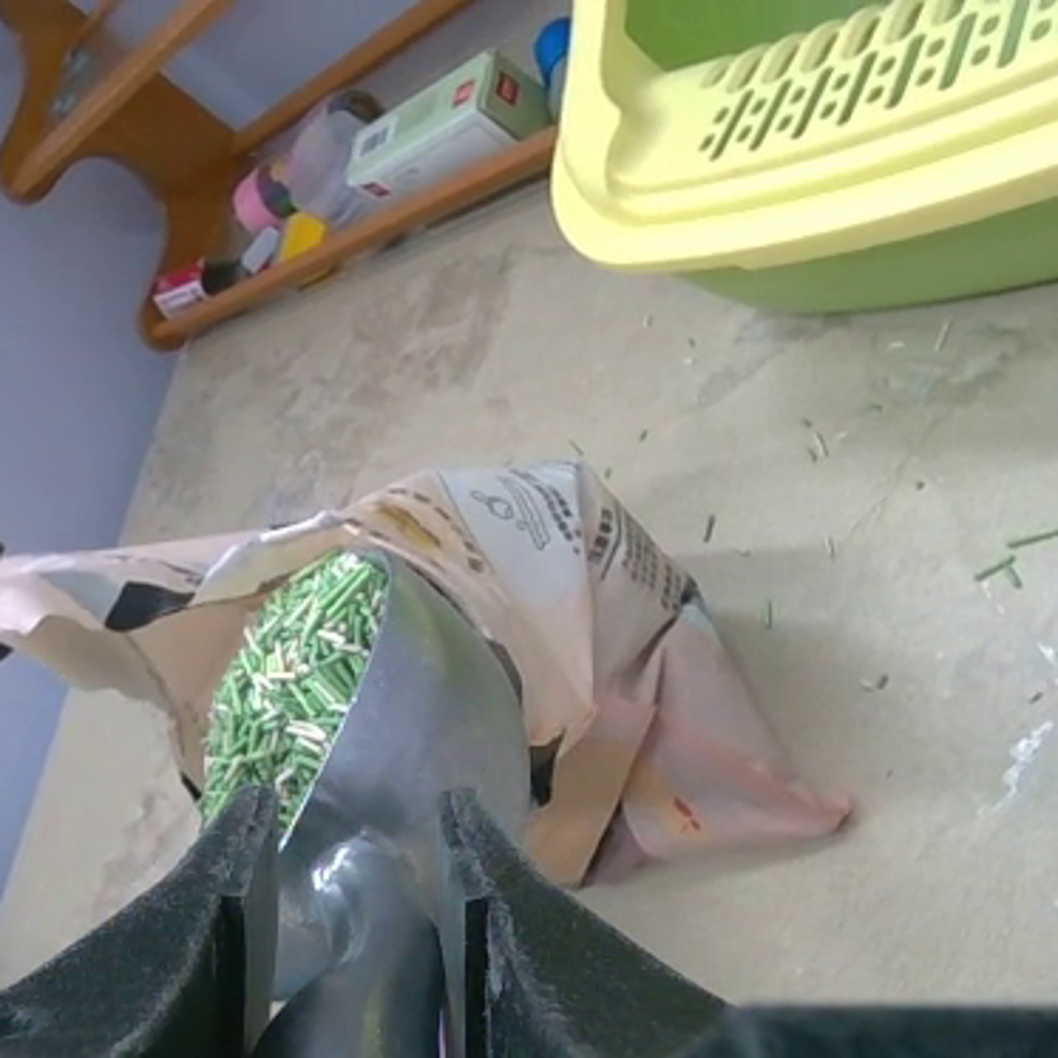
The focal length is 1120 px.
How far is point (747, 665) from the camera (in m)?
0.38
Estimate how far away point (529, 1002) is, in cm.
7.9
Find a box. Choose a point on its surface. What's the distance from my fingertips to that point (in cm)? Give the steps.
Where the fingertips would meet: pixel (359, 811), depth ~ 15.0 cm
Box: pixel (477, 109), depth ~ 51.9 cm
Forward = object depth - fingertip depth = 51.9 - 15.0 = 36.9 cm
Right of the fingertips ~ 5.3 cm
Down from the fingertips ~ -28.9 cm
Total distance = sqrt(forward**2 + right**2 + down**2) = sqrt(36.9**2 + 5.3**2 + (-28.9)**2) = 47.2 cm
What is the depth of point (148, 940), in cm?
9.4
